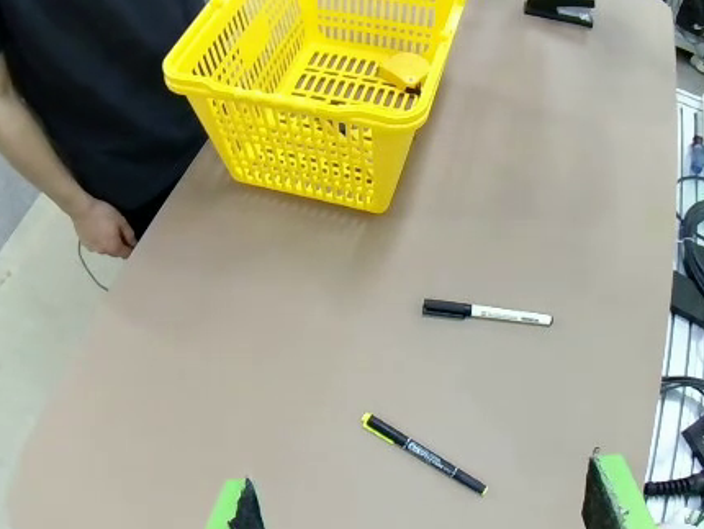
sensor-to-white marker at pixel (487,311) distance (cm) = 60
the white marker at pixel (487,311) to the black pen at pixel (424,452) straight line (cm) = 16
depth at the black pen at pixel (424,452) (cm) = 52
